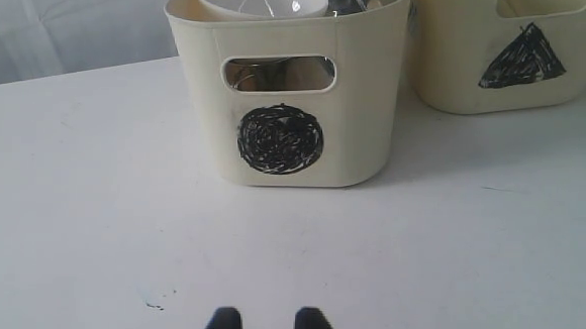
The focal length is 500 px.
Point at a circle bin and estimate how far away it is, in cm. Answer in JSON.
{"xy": [304, 132], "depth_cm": 38.9}
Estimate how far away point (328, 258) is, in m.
0.371
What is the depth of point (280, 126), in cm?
38.8
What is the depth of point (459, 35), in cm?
44.5
